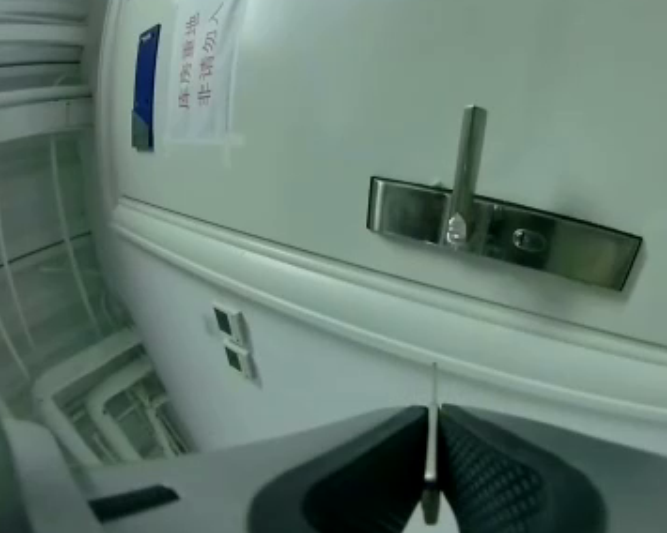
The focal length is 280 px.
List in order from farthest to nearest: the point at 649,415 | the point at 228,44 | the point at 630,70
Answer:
the point at 228,44, the point at 649,415, the point at 630,70

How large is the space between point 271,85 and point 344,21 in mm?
142

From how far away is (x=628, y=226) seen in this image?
0.190 metres

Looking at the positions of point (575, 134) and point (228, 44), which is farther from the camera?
point (228, 44)

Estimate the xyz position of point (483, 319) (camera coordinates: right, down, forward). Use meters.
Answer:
(0.190, 0.072, 0.326)

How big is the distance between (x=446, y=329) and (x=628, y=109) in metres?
0.343

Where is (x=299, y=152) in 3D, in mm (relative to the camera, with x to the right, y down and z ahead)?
(-53, -160, 406)

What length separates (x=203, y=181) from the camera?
55.6cm

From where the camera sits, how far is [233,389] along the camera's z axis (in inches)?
32.25

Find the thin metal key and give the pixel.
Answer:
(433, 443)

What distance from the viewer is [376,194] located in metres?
0.348

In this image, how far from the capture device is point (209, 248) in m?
0.594

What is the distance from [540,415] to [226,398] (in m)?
0.878

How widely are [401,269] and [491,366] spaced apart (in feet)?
0.597

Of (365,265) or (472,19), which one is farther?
(365,265)

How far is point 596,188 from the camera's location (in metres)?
0.202

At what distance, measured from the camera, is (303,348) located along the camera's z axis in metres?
0.555

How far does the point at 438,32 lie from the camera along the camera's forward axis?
24.9cm

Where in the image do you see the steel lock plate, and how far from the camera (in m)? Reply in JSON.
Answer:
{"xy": [504, 229], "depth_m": 0.269}
